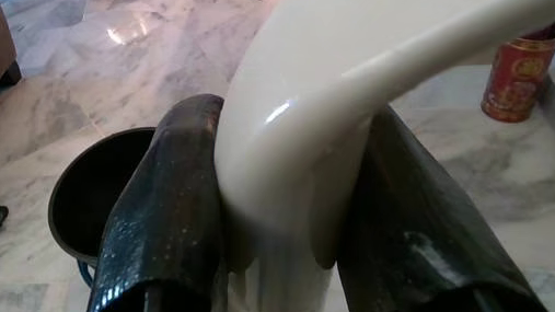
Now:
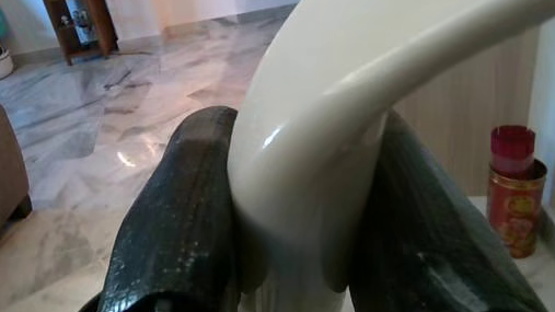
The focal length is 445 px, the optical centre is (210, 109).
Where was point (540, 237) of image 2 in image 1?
[538, 102]
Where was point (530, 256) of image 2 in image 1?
[525, 120]
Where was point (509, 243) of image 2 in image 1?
[507, 107]
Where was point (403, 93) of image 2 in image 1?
on the gripper
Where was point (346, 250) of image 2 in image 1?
on the gripper
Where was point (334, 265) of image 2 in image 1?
on the gripper
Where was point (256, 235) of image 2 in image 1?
on the gripper
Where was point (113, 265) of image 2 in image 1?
on the gripper
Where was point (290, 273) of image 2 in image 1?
on the gripper
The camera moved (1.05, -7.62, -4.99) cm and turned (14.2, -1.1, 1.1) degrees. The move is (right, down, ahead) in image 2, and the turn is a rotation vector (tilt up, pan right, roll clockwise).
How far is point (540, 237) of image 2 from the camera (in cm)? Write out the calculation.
Match in image 1: (538, 102)
Lens distortion: small
With the camera's turn undone = (538, 102) rotated by (-14.2, 1.1, -1.1) degrees = (561, 208)
Disparity in y = 208 − 237 = -29 px
Pixels from centre = 208 − 109 = 99 px
Depth = (focal length × move down − pixels from centre × move ahead) ÷ disparity = (445 × (-7.62) − 99 × (-4.99)) ÷ (-29) = (-3390.9 − (-494.01)) ÷ (-29) = -2896.89 ÷ (-29) = 99.9 cm
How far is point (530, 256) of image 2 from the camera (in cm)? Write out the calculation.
Match in image 1: (525, 120)
Lens distortion: small
With the camera's turn undone = (525, 120) rotated by (-14.2, 1.1, -1.1) degrees = (551, 228)
Disparity in y = 228 − 256 = -28 px
Pixels from centre = 228 − 109 = 119 px
Depth = (focal length × move down − pixels from centre × move ahead) ÷ disparity = (445 × (-7.62) − 119 × (-4.99)) ÷ (-28) = (-3390.9 − (-593.81)) ÷ (-28) = -2797.09 ÷ (-28) = 99.9 cm
